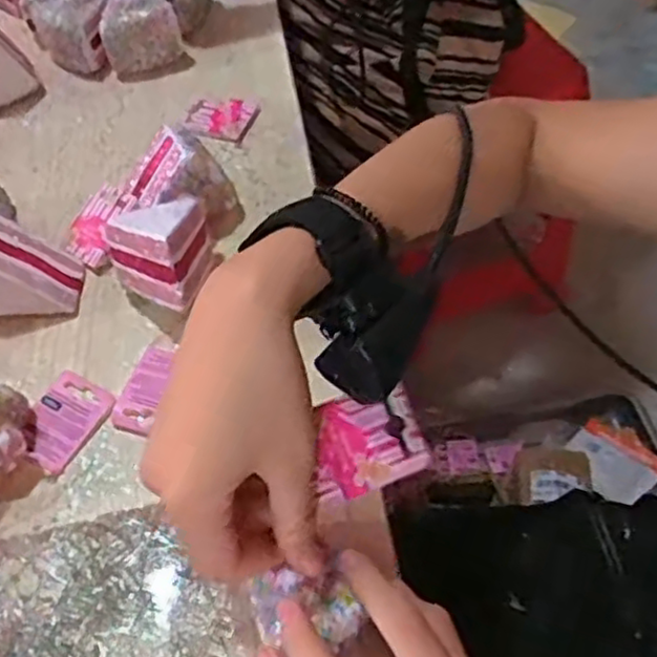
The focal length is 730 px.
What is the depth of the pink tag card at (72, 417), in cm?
44.6
